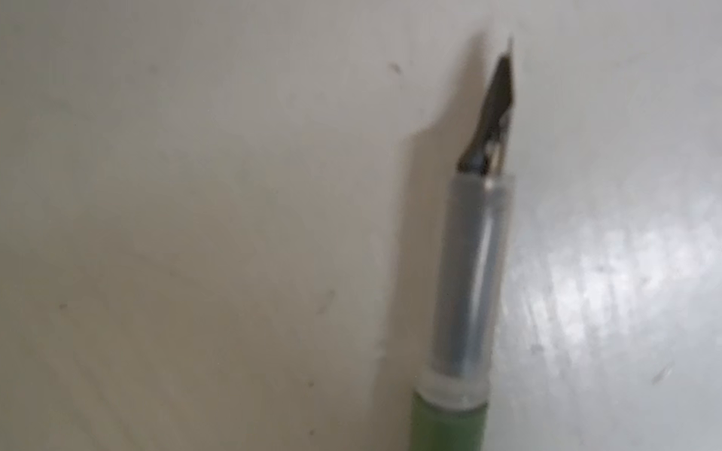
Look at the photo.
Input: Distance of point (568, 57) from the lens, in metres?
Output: It's 0.066 m away.
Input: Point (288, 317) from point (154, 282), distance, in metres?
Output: About 0.020 m.
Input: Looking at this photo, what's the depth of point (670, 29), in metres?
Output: That's 0.064 m.
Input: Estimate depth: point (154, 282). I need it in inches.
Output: 3.1 in, roughly.
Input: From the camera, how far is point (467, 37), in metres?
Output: Point (467, 37) sits about 0.067 m away.
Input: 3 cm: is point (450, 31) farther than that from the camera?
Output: yes
